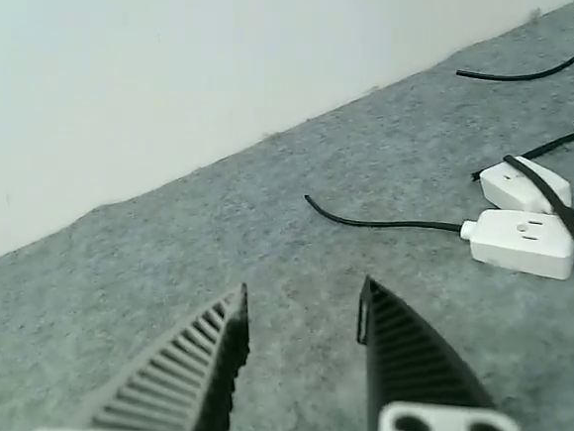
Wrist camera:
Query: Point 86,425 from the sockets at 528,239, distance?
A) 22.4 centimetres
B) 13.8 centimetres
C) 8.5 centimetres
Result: A)
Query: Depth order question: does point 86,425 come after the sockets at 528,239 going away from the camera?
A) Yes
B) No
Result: B)
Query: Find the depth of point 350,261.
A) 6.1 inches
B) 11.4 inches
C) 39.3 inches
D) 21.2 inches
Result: B)
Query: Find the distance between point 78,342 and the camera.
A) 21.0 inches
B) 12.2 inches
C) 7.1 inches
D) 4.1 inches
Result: B)
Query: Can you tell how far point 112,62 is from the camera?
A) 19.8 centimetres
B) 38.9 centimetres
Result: B)
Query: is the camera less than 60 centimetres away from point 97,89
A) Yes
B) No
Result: A)
